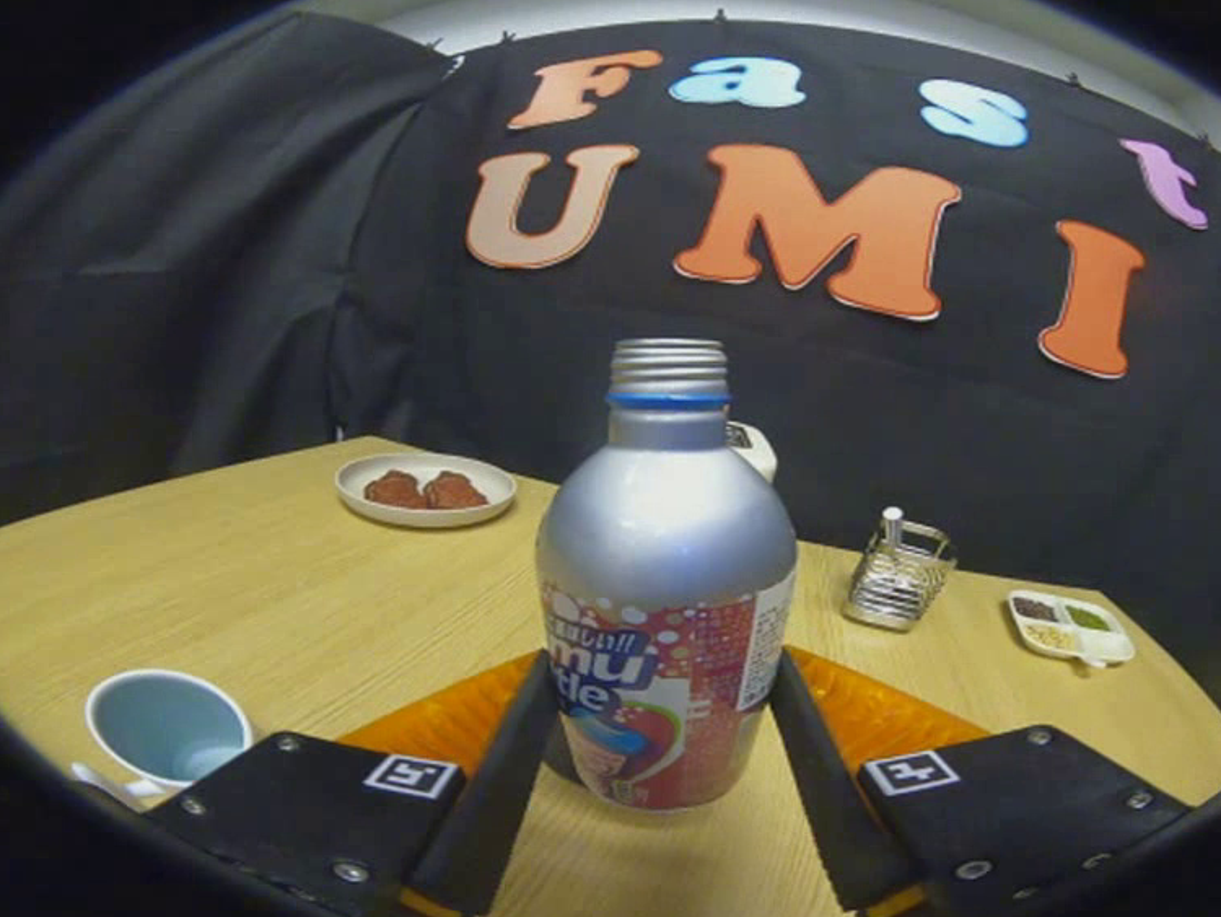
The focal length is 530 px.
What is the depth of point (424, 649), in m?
0.311
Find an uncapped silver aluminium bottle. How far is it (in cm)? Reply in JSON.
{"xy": [665, 585], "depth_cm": 10.6}
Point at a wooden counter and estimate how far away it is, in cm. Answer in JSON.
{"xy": [245, 601], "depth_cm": 28.7}
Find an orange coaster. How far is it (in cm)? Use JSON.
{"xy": [879, 715], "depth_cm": 10.0}
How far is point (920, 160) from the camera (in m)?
0.546
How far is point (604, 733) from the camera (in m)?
0.123
